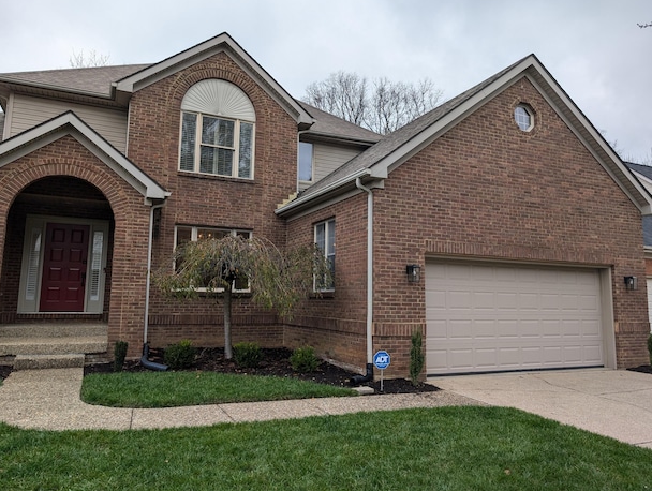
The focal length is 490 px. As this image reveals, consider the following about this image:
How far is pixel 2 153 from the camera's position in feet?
29.5

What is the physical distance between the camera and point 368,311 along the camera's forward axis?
8518 mm

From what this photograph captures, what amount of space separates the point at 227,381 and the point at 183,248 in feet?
11.6

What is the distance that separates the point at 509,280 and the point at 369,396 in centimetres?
438

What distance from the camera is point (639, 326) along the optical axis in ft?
35.8

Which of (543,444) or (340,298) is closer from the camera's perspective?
(543,444)

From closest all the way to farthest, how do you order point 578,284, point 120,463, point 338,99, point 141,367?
1. point 120,463
2. point 141,367
3. point 578,284
4. point 338,99

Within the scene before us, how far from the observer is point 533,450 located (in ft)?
15.7

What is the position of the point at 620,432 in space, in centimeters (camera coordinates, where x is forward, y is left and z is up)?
(574, -343, -218)

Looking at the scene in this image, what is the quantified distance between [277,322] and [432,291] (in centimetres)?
436

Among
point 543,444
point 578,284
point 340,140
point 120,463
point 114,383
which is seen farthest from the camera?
point 340,140

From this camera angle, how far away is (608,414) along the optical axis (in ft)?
21.7

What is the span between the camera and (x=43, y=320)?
1140 cm

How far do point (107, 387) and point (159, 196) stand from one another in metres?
4.22

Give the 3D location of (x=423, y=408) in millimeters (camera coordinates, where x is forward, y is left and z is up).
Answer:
(6470, -1276, -2150)

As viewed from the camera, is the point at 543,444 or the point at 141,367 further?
the point at 141,367

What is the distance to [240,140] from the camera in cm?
1240

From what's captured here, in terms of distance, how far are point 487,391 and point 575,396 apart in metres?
1.34

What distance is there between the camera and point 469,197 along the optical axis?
31.5 feet

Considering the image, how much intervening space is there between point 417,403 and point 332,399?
3.91 feet

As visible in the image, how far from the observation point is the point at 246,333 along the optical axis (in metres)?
11.7

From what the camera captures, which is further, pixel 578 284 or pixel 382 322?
pixel 578 284

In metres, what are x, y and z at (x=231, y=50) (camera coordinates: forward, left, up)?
(12.54, 2.42, 4.97)
